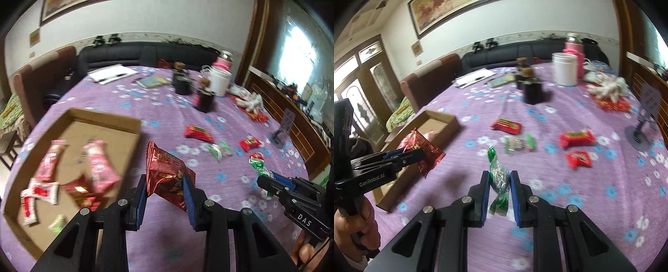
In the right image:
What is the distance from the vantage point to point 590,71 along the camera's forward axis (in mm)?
338

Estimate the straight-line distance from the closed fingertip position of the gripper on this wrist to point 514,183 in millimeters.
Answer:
32

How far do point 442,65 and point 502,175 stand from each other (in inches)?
70.17

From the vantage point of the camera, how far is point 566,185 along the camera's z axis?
0.162 m

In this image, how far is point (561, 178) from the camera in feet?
0.565

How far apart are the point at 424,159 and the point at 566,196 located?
216 mm

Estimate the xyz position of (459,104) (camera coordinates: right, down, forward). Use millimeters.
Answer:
(-146, -130, 430)

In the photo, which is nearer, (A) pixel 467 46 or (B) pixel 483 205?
(B) pixel 483 205

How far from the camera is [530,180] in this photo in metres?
0.185

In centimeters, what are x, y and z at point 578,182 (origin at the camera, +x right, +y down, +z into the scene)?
(11.8, 6.2, 15.9)

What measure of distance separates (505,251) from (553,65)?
0.486m

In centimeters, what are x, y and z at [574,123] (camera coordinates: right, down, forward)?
(15.9, -3.7, 24.1)

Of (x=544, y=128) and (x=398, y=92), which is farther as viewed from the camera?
(x=398, y=92)

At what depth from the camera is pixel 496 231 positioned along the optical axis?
0.140 metres

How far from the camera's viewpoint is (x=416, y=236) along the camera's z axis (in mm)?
45

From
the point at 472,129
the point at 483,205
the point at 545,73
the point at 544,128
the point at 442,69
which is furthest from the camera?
the point at 442,69

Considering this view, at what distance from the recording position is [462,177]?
8.49 inches

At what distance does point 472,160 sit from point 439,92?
58.93 inches

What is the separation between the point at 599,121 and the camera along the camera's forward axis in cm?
21.0

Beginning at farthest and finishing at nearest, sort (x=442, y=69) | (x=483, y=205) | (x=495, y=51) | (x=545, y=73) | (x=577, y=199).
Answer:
(x=442, y=69) → (x=495, y=51) → (x=545, y=73) → (x=577, y=199) → (x=483, y=205)

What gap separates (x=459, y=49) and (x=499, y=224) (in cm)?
214.8

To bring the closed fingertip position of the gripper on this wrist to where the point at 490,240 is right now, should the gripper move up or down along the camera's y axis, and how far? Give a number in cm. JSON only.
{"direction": "down", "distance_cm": 9.6}

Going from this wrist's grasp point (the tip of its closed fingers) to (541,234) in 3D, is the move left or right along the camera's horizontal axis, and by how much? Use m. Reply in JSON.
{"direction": "right", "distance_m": 0.019}

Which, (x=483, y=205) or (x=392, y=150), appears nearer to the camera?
(x=483, y=205)

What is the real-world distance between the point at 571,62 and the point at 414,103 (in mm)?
1517

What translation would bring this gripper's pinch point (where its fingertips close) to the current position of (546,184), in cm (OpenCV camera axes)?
(6.8, 2.9, 4.4)

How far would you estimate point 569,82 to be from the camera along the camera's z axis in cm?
35.3
